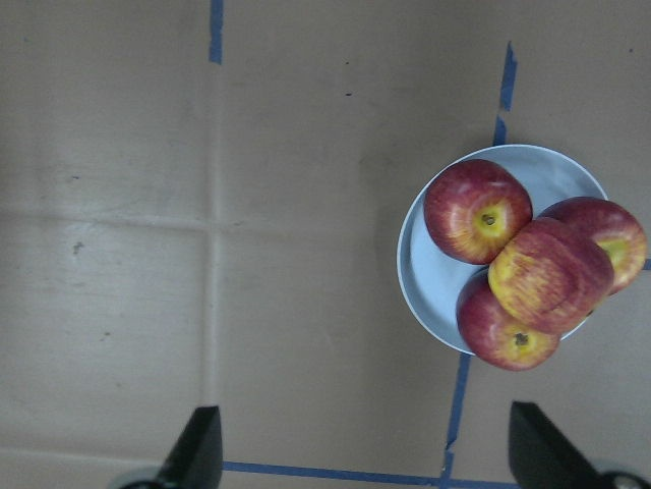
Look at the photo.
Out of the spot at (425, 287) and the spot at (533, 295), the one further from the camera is the spot at (425, 287).
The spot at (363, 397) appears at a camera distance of 17.3 inches.
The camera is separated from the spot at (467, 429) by 17.6 inches.
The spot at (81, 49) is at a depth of 14.6 inches.
